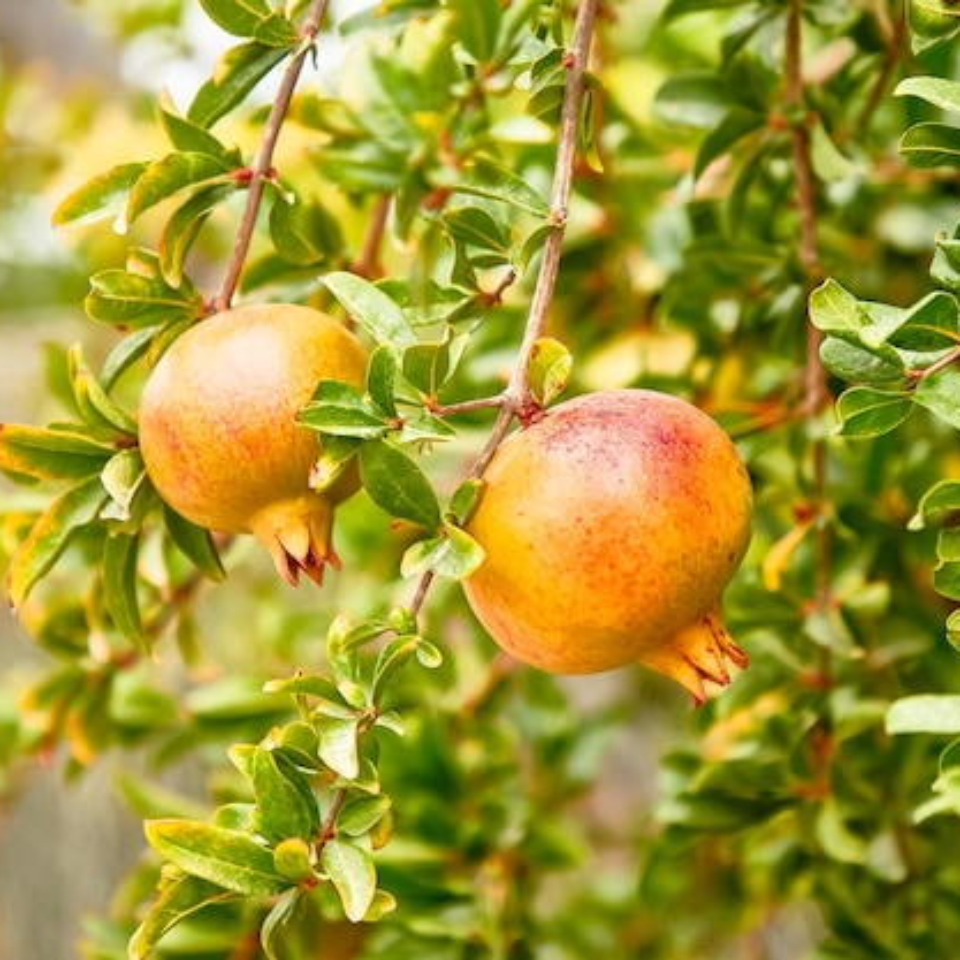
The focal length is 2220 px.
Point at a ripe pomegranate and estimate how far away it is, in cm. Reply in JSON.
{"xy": [613, 539], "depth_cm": 57.7}
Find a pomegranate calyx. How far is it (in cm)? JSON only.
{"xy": [698, 654], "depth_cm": 61.1}
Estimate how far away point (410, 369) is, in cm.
60.2
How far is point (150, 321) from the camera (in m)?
0.659
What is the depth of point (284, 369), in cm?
61.0
